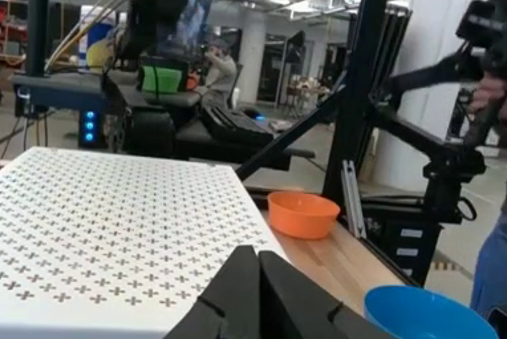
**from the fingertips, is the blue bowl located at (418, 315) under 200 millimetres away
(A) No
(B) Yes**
(A)

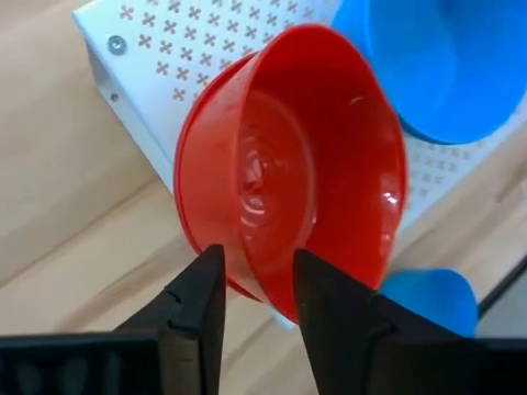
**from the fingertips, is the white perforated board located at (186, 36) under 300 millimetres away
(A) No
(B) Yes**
(B)

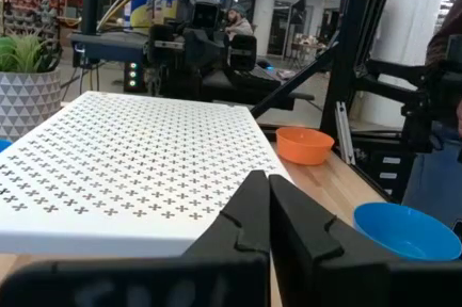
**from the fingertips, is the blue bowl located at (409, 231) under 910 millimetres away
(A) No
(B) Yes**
(B)

